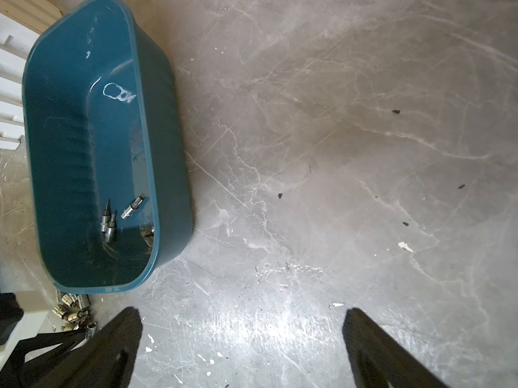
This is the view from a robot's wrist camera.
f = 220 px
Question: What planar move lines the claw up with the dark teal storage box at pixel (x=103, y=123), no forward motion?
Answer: left 17.5 centimeters and up 3.9 centimeters

